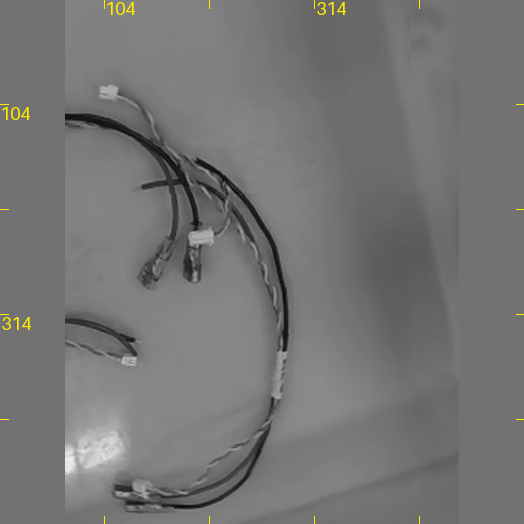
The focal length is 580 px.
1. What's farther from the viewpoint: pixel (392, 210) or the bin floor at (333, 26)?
pixel (392, 210)
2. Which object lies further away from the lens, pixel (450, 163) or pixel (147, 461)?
pixel (147, 461)
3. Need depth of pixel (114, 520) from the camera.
0.263 metres
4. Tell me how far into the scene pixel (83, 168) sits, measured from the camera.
0.195 metres
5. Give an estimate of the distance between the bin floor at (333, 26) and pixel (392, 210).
0.069 metres
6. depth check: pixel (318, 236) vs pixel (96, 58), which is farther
pixel (318, 236)
